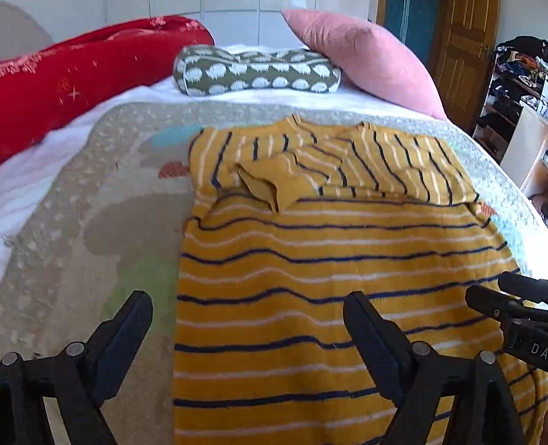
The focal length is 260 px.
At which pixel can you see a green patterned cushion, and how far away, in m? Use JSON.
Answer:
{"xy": [254, 74], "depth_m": 0.531}

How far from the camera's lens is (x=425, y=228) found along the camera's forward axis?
0.27m

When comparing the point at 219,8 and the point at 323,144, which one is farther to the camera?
the point at 219,8

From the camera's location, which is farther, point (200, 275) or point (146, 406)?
point (200, 275)

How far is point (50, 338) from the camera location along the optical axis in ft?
0.46

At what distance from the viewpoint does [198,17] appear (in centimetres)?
149.8

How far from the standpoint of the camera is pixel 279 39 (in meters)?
1.69

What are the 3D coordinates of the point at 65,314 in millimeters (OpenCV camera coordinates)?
(-177, 81, 162)

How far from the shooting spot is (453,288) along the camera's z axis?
21.1 cm

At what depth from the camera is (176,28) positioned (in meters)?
0.97

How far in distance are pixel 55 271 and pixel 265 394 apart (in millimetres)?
226

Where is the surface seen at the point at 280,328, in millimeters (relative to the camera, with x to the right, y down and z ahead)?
(6, 76, 176)

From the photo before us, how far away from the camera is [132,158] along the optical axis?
1.098 feet

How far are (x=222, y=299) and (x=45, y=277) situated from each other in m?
0.19

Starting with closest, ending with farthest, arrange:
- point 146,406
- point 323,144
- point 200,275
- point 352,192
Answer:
point 146,406 → point 200,275 → point 352,192 → point 323,144

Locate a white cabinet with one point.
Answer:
[540, 155]

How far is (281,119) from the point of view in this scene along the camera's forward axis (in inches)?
17.13

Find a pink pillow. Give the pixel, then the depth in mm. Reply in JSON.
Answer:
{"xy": [365, 53], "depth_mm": 427}

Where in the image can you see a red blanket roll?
(15, 104)

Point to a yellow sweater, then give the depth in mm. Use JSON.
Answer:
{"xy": [326, 271], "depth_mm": 222}

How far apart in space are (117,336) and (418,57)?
3.58m

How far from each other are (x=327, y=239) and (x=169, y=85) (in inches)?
24.52

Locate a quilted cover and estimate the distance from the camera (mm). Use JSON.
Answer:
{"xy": [88, 223], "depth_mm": 241}
